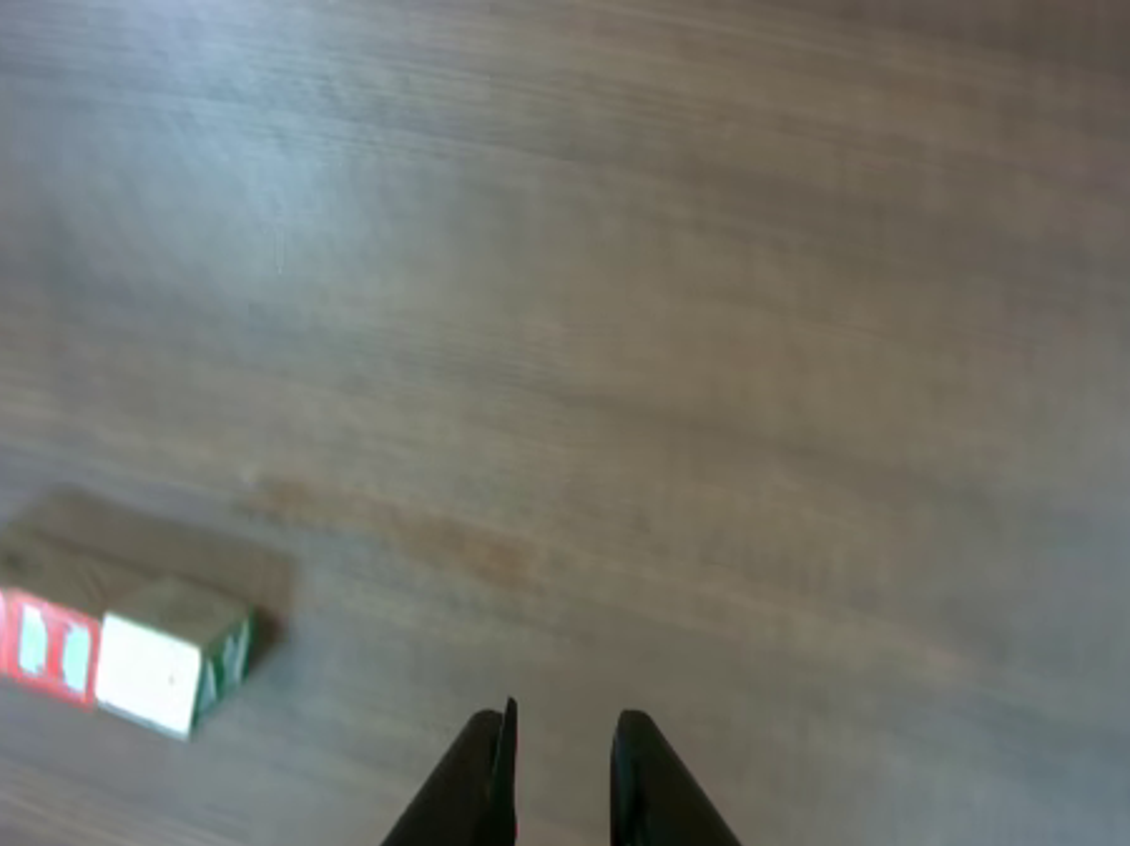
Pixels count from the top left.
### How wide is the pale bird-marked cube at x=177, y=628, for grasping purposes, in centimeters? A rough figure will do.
4 cm.

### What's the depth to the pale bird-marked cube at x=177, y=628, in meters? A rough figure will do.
0.23 m.

